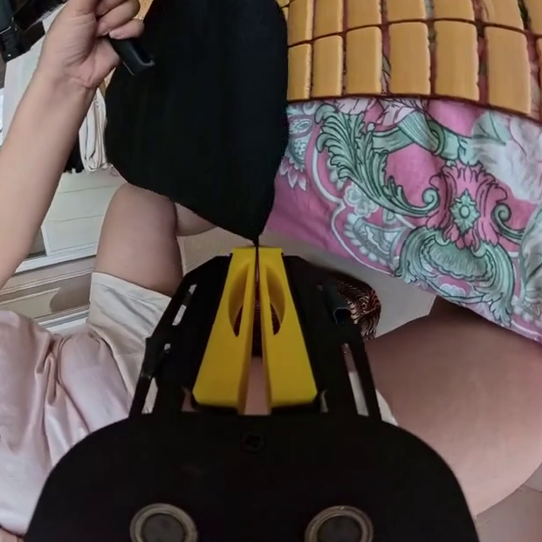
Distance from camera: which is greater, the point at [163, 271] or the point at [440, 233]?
the point at [163, 271]
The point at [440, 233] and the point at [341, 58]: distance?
about 9.7 cm
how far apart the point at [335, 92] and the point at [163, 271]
about 34.1 cm
